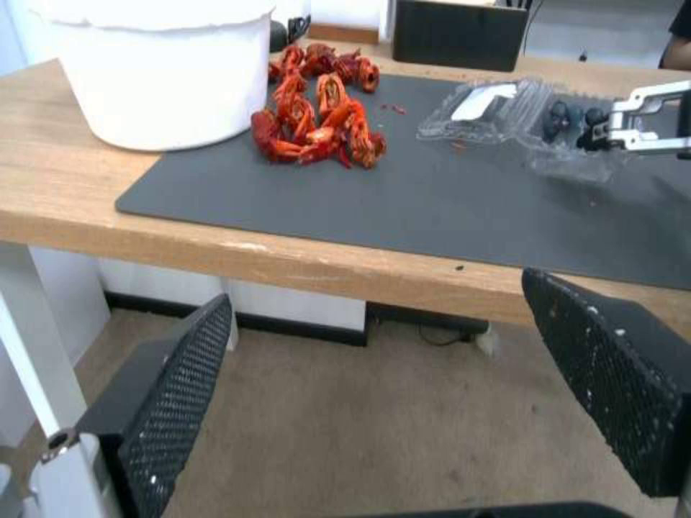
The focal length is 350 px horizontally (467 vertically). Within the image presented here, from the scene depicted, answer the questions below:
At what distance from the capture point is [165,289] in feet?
4.160

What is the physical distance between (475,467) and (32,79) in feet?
3.605

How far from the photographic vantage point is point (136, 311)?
1.313 m

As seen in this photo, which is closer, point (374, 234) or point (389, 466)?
point (374, 234)

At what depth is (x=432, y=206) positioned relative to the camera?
29.3cm

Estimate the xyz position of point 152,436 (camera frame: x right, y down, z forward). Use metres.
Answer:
(-0.042, 0.029, 0.076)

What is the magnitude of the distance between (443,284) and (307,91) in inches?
13.13

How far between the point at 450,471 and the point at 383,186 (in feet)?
2.741

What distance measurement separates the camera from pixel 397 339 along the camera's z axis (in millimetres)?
1250

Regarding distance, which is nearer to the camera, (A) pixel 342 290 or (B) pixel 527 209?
(A) pixel 342 290

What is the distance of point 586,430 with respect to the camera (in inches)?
41.65

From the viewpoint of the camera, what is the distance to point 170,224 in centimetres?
25.3

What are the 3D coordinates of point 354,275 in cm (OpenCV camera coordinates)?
(0.6, 0.7, 23.8)

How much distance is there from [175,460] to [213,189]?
0.228 meters

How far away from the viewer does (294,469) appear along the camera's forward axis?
0.924 meters

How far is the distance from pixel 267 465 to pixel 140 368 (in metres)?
0.943

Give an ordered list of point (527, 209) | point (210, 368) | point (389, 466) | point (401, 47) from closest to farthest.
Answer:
point (210, 368) < point (527, 209) < point (401, 47) < point (389, 466)

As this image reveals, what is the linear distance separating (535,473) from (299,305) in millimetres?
790

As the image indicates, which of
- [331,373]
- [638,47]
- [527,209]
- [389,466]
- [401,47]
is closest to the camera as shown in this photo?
[527,209]

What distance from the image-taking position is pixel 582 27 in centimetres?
246.1

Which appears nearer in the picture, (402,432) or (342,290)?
(342,290)

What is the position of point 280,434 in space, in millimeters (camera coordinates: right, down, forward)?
(-183, 367, 987)

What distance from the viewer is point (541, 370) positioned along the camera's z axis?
47.19 inches
